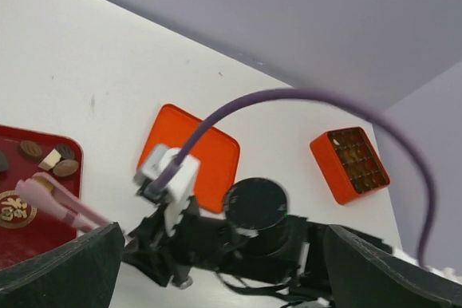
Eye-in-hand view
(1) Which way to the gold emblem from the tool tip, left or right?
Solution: left
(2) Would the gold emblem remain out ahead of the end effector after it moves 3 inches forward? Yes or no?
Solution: yes
